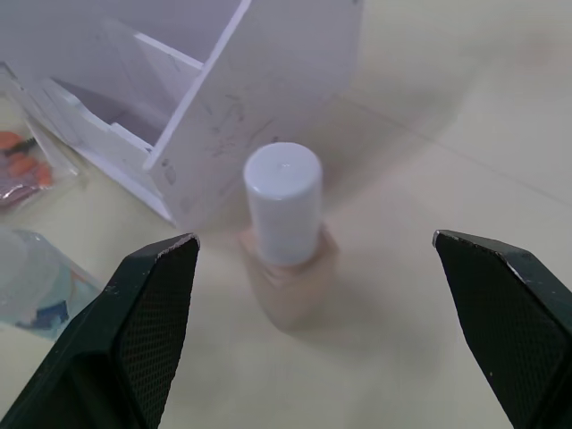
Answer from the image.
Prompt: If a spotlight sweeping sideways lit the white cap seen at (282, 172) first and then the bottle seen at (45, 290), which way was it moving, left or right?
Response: left

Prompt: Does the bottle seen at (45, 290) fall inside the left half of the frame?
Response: yes

